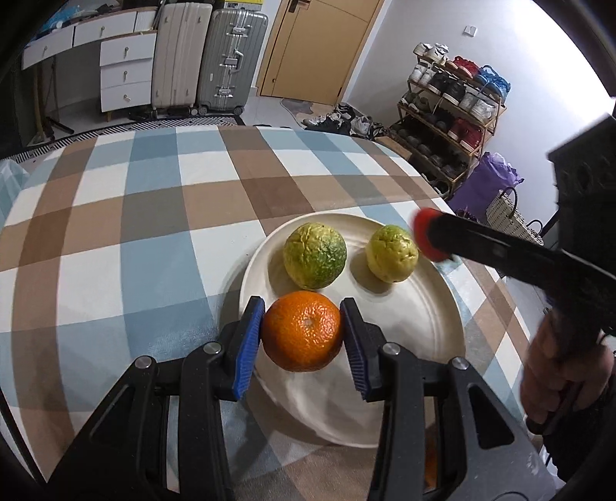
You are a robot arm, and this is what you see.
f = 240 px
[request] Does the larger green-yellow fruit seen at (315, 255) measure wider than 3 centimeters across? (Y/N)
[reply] Y.
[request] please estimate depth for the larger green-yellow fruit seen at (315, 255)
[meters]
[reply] I'd say 0.157 meters.
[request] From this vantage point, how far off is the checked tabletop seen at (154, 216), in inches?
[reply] Its depth is about 7.4 inches.
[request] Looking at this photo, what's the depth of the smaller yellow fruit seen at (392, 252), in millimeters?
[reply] Looks like 186 millimeters.
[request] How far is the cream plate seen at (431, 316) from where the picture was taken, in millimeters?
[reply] Its depth is about 201 millimeters.
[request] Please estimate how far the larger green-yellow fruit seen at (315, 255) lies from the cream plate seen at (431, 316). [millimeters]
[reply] roughly 143 millimeters
